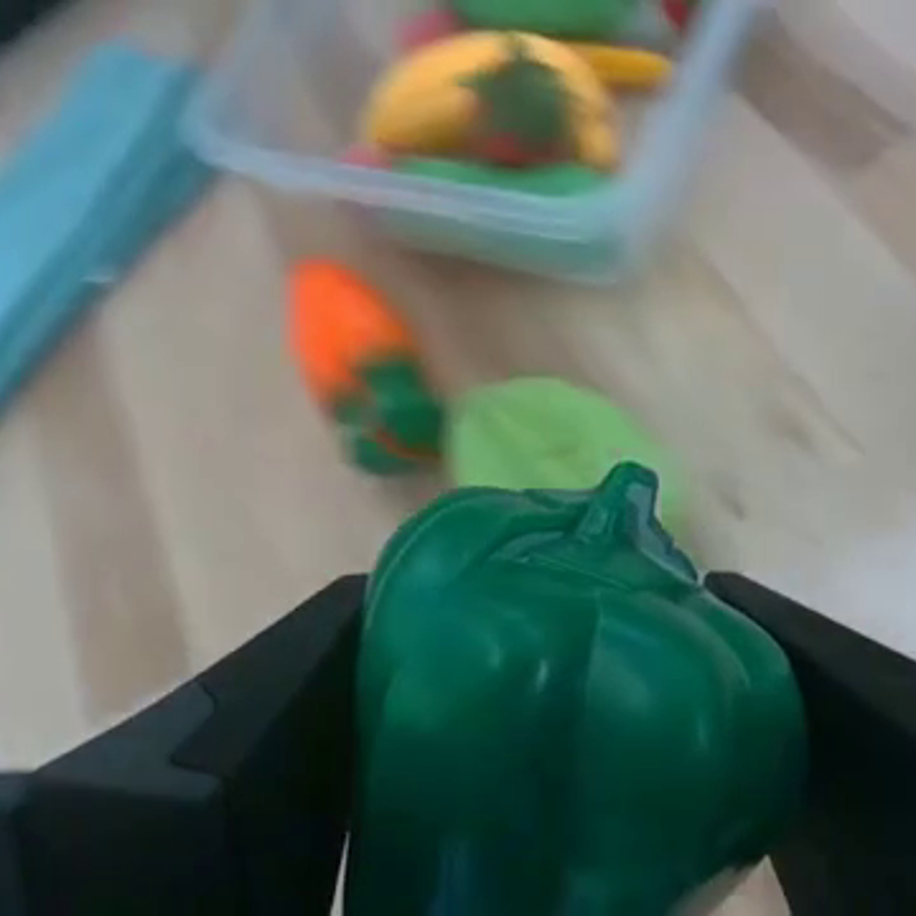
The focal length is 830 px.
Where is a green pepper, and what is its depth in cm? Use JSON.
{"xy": [586, 751], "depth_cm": 6.8}
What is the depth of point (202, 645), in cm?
28.8
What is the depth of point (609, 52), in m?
0.296
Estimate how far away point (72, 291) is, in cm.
36.1
